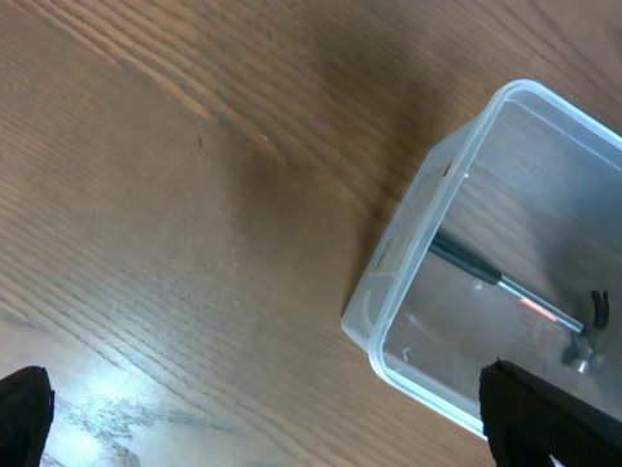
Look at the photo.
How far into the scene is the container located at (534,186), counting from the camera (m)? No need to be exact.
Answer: Approx. 0.34 m.
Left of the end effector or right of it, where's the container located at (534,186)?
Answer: Right.
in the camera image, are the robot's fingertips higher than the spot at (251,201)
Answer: No.
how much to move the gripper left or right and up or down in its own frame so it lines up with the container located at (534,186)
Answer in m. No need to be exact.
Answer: Right by 0.21 m, down by 0.04 m.
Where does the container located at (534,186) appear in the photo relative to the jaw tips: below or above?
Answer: Above.
